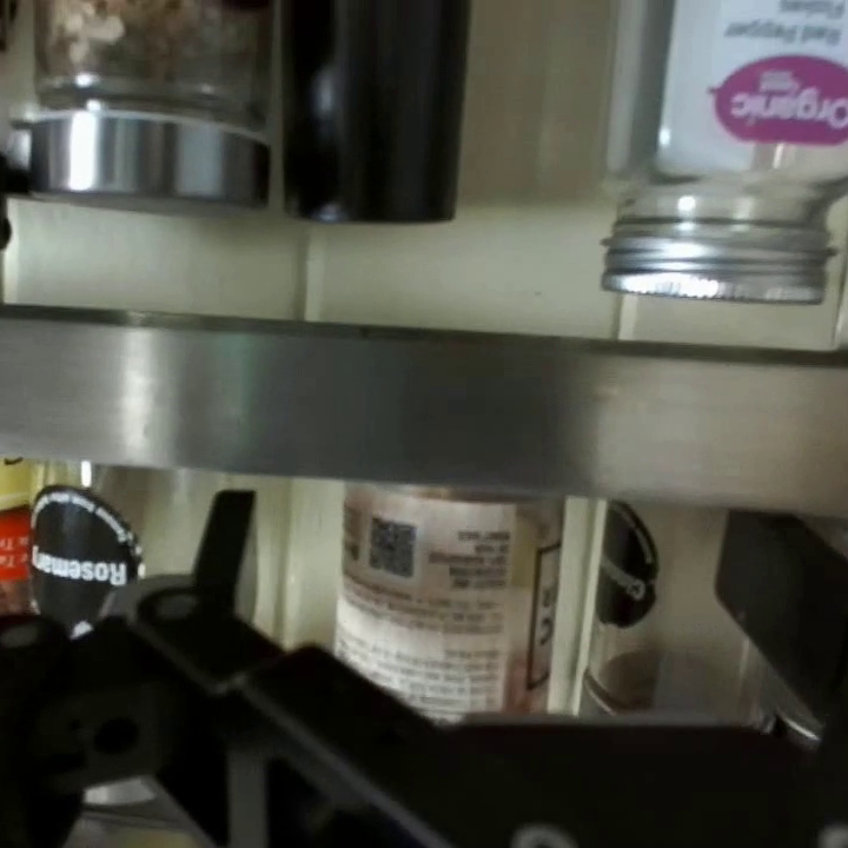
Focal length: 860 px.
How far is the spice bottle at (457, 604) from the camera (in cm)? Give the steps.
True span ≈ 4.2 cm
Edges: (337, 595), (554, 612)
Apparent span = sqrt((554 - 337)^2 + (612 - 595)^2) = 218 px
Distance = focal length * true span / apparent span = 860 * 4.2 / 218 = 16.6 cm
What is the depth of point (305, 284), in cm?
23.1
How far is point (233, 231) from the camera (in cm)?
23.0
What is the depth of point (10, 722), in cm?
9.2
